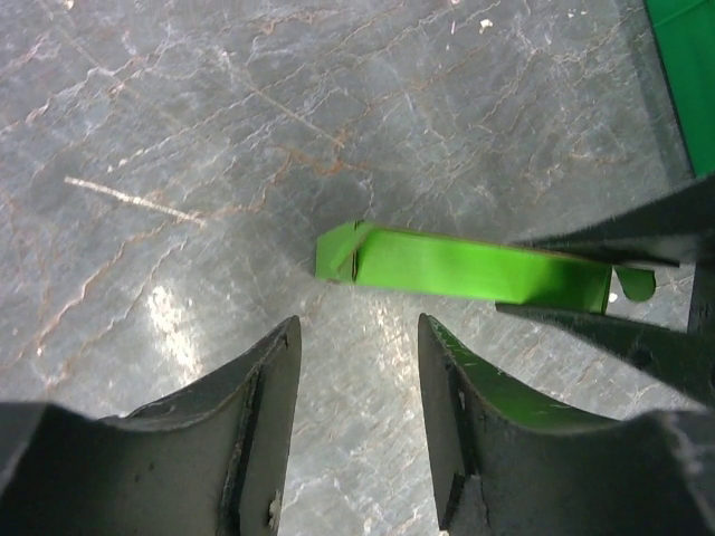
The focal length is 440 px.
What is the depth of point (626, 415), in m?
0.316
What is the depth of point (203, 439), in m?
0.061
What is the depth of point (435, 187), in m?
0.268
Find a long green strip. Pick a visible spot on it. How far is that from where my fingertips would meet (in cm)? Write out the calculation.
Where the fingertips would meet: pixel (357, 326), depth: about 14.9 cm
Long green strip: pixel (361, 251), depth: about 17.1 cm
Ahead = object depth - fingertip depth = 17.1 - 14.9 = 2.2 cm
Right of the fingertips: about 0.1 cm
Down from the fingertips: about -2.6 cm
Total distance = sqrt(ahead^2 + right^2 + down^2) = sqrt(2.2^2 + 0.1^2 + (-2.6)^2) = 3.4 cm
